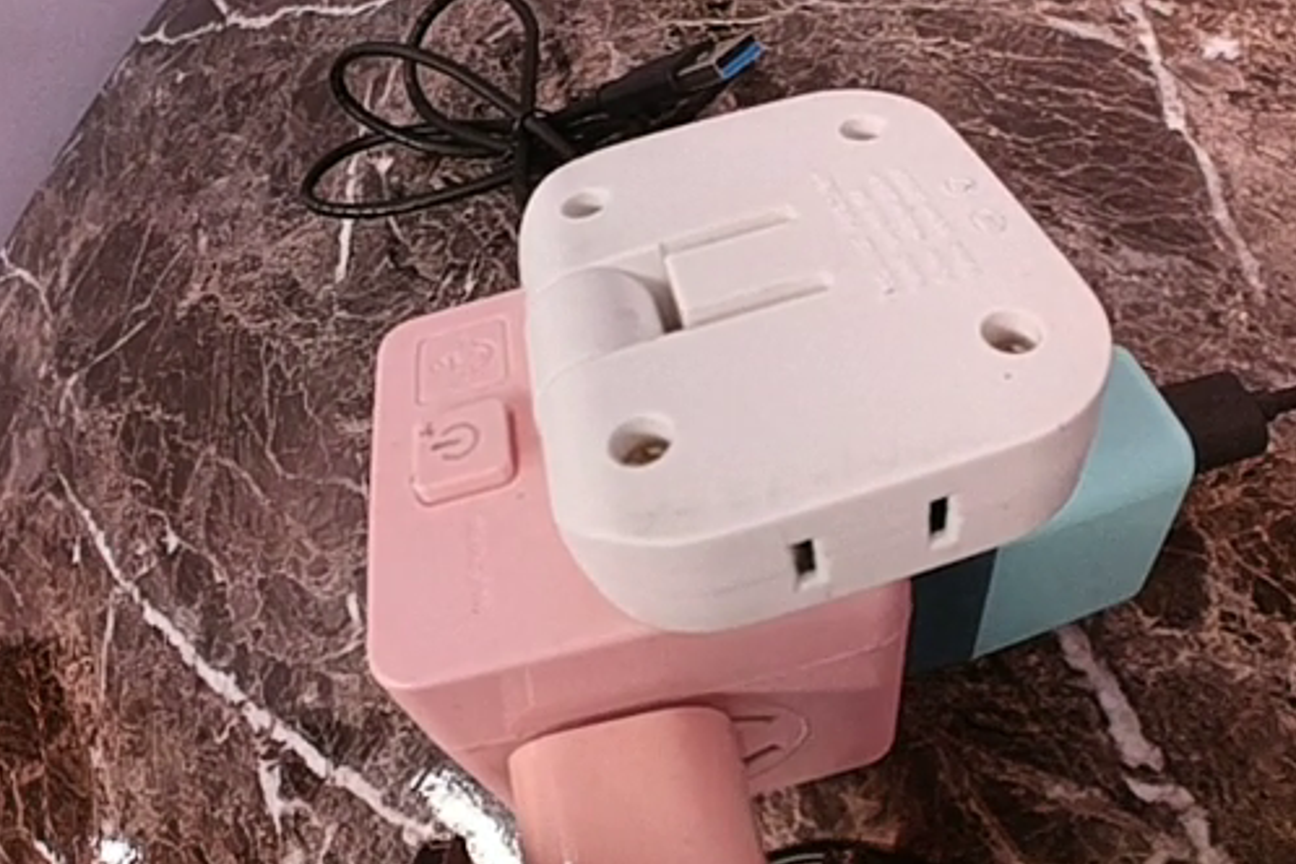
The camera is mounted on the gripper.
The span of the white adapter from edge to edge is 5.5 centimetres.
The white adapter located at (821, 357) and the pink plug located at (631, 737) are 4.3 centimetres apart.
